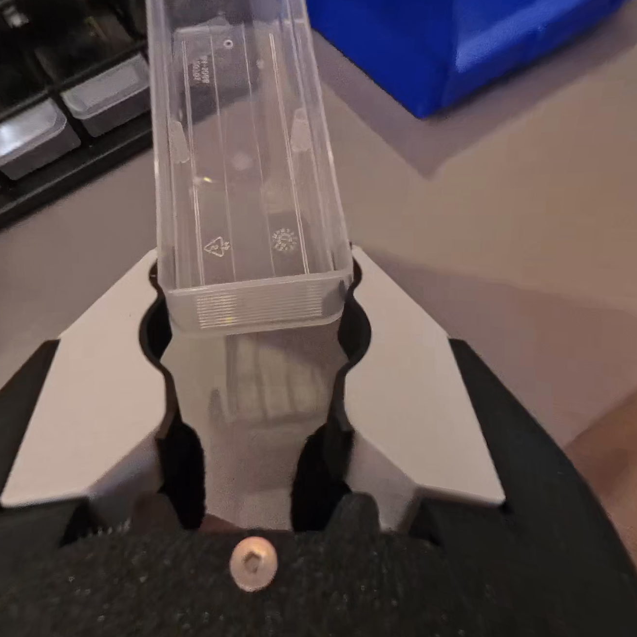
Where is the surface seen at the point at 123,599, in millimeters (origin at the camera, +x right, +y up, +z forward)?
(-23, -33, 46)

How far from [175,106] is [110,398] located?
125 millimetres

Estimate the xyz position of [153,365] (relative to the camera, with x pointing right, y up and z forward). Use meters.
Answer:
(-0.036, -0.010, 0.081)

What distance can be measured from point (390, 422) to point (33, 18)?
0.991 ft

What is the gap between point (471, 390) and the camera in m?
0.086

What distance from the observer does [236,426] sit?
20.5 centimetres

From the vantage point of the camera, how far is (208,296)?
0.107m

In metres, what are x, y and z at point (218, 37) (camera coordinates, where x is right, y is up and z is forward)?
(-0.042, 0.118, 0.153)

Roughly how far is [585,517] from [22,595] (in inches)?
3.06

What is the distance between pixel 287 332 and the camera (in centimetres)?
22.3

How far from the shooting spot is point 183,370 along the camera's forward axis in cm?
21.4

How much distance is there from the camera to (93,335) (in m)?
0.086

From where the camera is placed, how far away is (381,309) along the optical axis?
0.347 ft

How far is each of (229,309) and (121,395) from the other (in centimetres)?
4.3

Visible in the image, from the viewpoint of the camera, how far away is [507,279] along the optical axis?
9.31 inches

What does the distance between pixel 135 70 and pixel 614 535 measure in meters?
0.287

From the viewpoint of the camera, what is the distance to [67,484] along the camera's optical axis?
0.194 feet
